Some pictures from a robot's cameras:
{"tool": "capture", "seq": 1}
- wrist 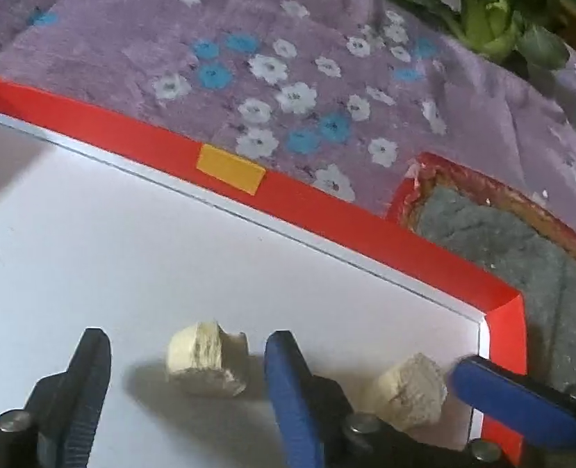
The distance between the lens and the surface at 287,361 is 11 cm.
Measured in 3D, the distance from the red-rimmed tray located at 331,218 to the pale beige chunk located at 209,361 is 8 cm.
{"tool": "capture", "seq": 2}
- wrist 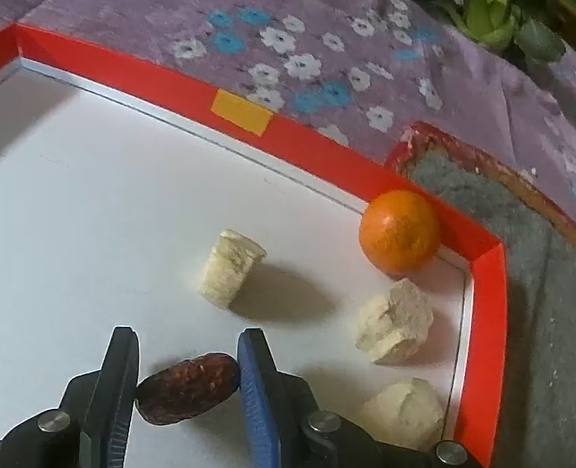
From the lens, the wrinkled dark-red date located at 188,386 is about 11 cm away.
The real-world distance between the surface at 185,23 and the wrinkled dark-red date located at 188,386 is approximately 22 cm.
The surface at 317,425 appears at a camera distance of 8 cm.
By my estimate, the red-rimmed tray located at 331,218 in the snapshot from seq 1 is 17 cm from the camera.
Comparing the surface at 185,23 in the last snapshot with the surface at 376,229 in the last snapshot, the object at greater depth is the surface at 185,23 in the last snapshot.
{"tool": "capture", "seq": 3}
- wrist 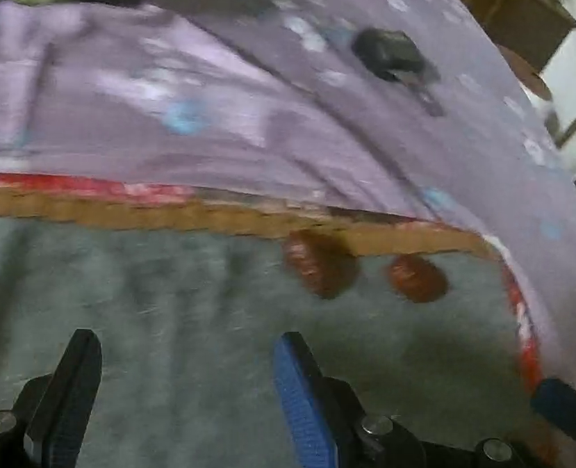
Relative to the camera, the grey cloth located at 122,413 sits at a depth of 14 cm.
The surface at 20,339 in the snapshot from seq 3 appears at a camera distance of 14 cm.
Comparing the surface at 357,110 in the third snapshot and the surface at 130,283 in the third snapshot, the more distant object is the surface at 357,110 in the third snapshot.
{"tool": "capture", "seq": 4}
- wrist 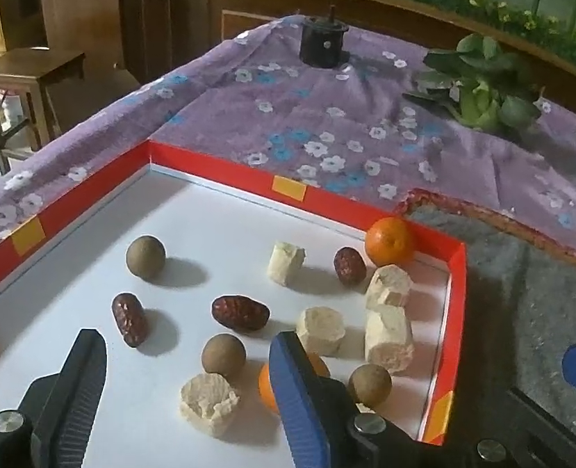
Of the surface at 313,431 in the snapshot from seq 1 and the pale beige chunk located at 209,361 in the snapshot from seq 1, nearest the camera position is the surface at 313,431 in the snapshot from seq 1.
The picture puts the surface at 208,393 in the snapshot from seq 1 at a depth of 12 cm.
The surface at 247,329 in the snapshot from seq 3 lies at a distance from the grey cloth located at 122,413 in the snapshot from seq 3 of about 6 cm.
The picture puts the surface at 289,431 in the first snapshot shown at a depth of 9 cm.
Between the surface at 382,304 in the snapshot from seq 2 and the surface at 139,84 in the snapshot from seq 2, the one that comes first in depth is the surface at 382,304 in the snapshot from seq 2.
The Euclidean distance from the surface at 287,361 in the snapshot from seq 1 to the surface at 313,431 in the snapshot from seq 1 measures 3 cm.
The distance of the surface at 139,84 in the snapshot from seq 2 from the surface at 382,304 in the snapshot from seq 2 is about 14 cm.
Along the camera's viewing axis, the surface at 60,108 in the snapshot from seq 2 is 17 cm out.
